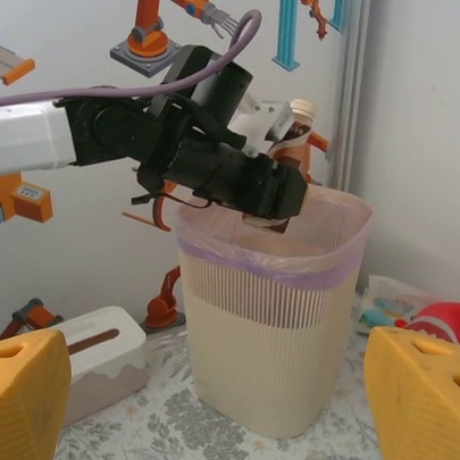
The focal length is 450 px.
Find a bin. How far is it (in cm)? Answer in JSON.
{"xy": [267, 295], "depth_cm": 52.7}
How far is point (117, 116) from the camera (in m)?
0.372
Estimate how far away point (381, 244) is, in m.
0.959
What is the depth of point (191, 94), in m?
0.407
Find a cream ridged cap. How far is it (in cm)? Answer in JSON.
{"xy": [302, 108], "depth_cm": 55.4}
